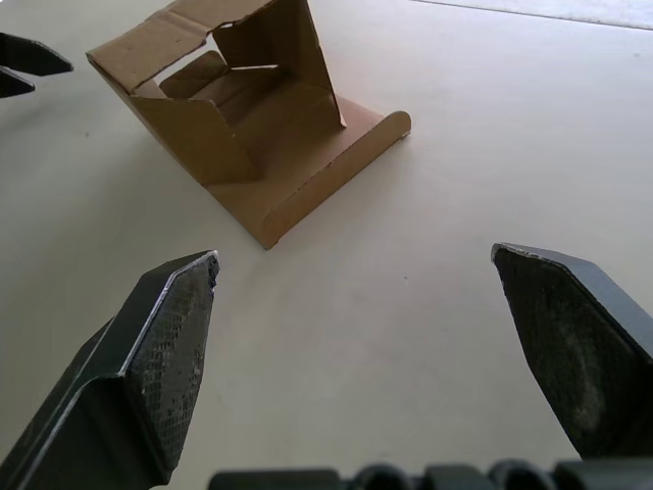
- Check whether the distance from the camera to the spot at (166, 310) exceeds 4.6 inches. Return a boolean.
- false
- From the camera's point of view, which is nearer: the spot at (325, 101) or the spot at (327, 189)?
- The spot at (327, 189).
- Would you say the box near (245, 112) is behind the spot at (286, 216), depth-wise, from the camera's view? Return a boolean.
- true
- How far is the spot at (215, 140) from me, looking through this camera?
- Approximately 7.9 inches.
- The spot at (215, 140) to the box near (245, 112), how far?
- I'd say 2.8 inches.
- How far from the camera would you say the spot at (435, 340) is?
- 5.6 inches, roughly.
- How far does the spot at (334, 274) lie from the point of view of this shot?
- 6.9 inches, roughly.
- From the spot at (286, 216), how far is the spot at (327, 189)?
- It's about 1.0 inches.
